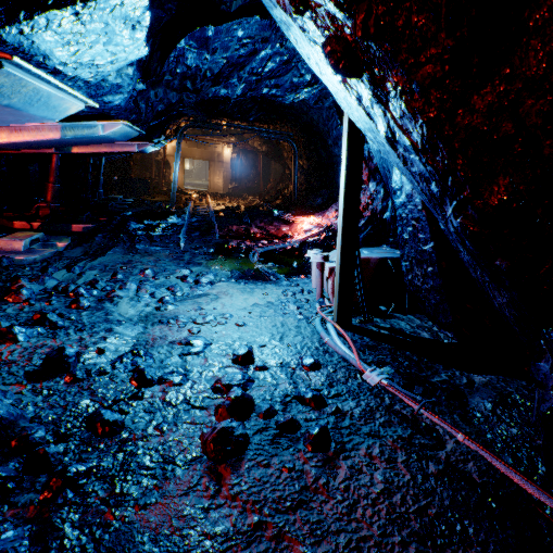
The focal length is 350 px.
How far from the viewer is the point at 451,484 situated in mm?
2068

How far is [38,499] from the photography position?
186 cm

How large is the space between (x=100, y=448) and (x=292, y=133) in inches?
590

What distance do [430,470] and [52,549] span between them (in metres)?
2.06

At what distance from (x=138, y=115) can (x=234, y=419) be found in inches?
260

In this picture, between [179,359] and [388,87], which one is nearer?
[388,87]

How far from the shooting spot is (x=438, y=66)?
1.44 m

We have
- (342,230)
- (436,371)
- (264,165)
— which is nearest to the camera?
(436,371)

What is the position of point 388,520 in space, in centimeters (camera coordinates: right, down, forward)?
(61, 132, 182)

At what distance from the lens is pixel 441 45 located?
4.48ft

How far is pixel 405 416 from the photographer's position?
266cm

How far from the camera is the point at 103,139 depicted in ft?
19.4

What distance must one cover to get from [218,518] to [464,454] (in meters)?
1.67

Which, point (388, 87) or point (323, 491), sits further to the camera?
point (323, 491)

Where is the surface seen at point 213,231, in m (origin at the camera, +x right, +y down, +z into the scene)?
(-1.82, -1.31, 10.45)

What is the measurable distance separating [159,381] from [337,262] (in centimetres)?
226

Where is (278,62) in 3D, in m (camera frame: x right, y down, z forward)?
(0.07, -4.09, 6.70)

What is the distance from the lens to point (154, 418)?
2475 mm

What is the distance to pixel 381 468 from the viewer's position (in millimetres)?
2157

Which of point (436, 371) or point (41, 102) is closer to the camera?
point (41, 102)

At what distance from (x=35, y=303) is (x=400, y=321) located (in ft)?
14.2

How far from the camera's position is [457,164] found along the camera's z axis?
1676 millimetres

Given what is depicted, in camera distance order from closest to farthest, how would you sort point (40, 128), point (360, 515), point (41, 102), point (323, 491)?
point (360, 515), point (323, 491), point (41, 102), point (40, 128)
